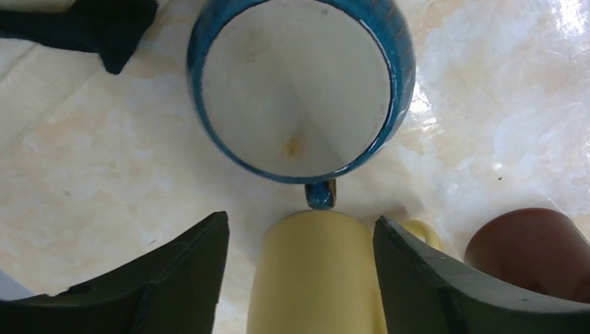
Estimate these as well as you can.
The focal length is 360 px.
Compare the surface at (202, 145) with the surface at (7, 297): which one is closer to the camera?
the surface at (202, 145)
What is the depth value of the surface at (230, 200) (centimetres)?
22.3 centimetres
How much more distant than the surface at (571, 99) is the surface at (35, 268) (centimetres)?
9.4 centimetres
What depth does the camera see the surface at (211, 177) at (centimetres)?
21.6 centimetres
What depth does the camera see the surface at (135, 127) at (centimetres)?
20.3 centimetres
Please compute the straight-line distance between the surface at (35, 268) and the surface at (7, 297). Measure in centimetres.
5.4 centimetres
